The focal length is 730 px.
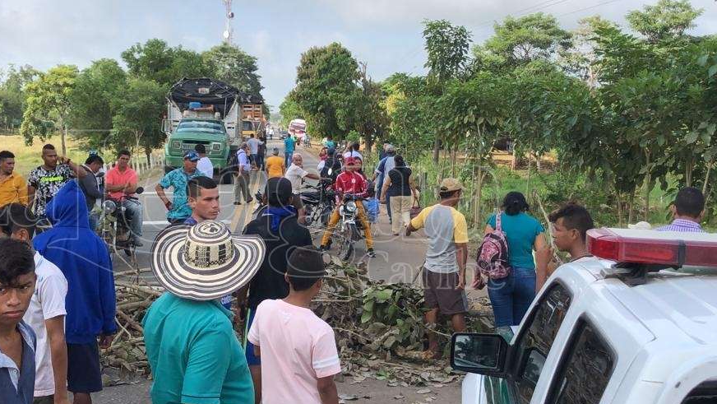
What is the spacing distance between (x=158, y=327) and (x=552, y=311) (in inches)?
62.9

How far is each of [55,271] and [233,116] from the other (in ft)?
90.6

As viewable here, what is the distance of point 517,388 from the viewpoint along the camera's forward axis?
3182mm

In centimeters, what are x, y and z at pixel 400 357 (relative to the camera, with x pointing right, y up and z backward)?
(40, -152, -720)

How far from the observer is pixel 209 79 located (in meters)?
30.5

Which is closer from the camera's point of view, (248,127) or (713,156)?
(713,156)

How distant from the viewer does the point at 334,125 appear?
38989 mm

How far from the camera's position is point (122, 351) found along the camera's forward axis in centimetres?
668

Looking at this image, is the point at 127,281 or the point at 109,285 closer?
the point at 109,285

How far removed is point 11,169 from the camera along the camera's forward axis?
32.2 feet

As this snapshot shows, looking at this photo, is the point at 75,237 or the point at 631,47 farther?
the point at 631,47

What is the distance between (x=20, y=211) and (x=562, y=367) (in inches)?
128

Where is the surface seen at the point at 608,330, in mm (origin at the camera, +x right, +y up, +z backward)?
(681, -350, -2030)

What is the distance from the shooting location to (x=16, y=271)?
8.44 ft

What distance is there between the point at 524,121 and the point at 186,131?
1549cm

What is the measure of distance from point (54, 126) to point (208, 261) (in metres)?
60.1

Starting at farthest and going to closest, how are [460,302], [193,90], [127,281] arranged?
[193,90] → [127,281] → [460,302]

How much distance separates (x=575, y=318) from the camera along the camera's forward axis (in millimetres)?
2447

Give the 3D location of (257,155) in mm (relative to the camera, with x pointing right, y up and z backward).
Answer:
(-4119, 1880, -29665)

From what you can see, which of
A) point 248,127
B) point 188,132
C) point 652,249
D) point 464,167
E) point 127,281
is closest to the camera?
point 652,249

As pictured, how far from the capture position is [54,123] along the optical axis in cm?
5819

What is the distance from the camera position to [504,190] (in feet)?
67.3

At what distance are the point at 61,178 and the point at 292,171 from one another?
5.49m
